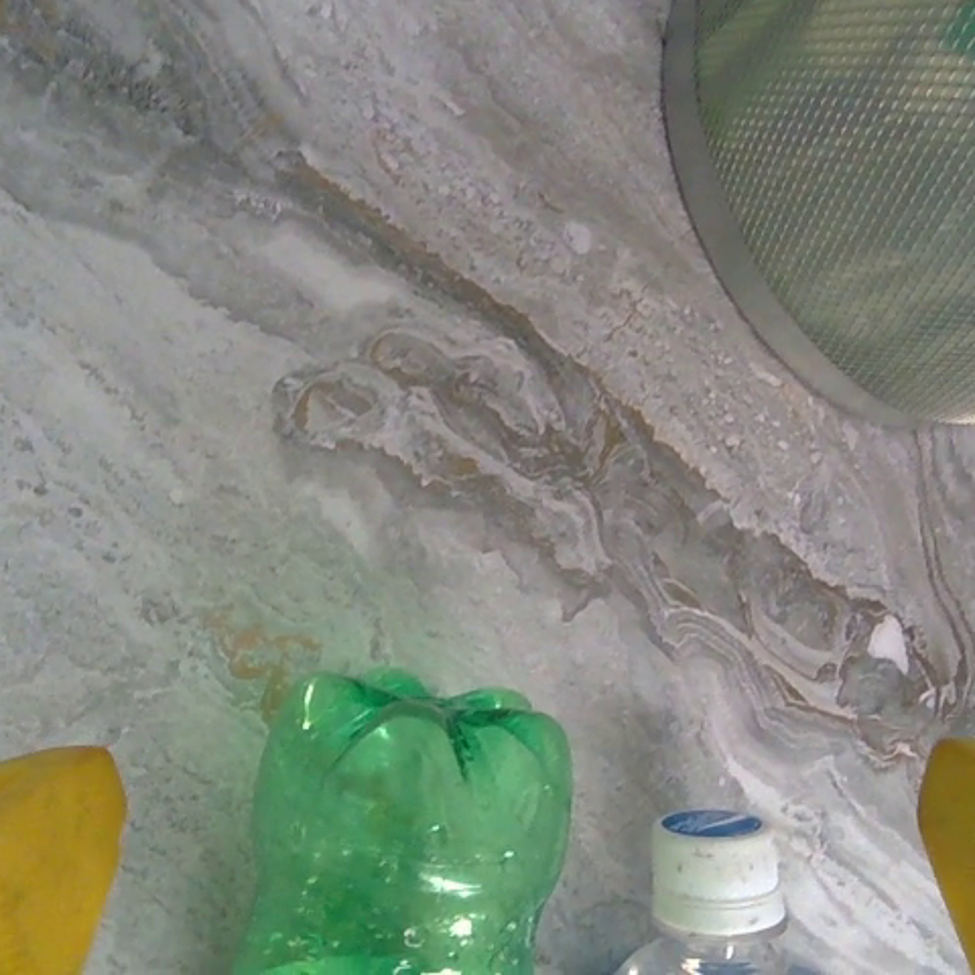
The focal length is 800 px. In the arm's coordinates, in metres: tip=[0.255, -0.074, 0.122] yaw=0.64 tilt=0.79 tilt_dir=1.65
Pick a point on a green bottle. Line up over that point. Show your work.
Green bottle: pixel (411, 811)
Where the gripper would land: (360, 739)
Offset right in the picture ~ 0.008 m
Offset up in the picture ~ -0.012 m
Picture right, in the arm's axes = (cos(yaw), sin(yaw)) = (cos(0.64), sin(0.64)) = (0.802, 0.597)
Picture up, in the arm's axes = (-sin(yaw), cos(yaw)) = (-0.597, 0.802)
Move = offset right * picture right + offset up * picture up = 0.008 * (0.802, 0.597) + (-0.012) * (-0.597, 0.802) = (0.014, -0.005) m
New position = tip + move = (0.255, -0.074) + (0.014, -0.005) = (0.269, -0.079) m
Distance to move = sqrt(0.014**2 + (-0.005)**2) = 0.015 m
Already lined up (within 0.02 m)? 0.015 < 0.02, so yes
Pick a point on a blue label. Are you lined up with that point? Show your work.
Blue label: pixel (713, 823)
Where the gripper would land: (360, 739)
Offset right in the picture ~ 0.098 m
Offset up in the picture ~ -0.027 m
Picture right, in the arm's axes = (cos(yaw), sin(yaw)) = (cos(0.64), sin(0.64)) = (0.802, 0.597)
Picture up, in the arm's axes = (-sin(yaw), cos(yaw)) = (-0.597, 0.802)
Move = offset right * picture right + offset up * picture up = 0.098 * (0.802, 0.597) + (-0.027) * (-0.597, 0.802) = (0.095, 0.037) m
New position = tip + move = (0.255, -0.074) + (0.095, 0.037) = (0.350, -0.037) m
Distance to move = sqrt(0.095**2 + 0.037**2) = 0.102 m
Lined up (within 0.02 m)? 0.102 >= 0.02, so no
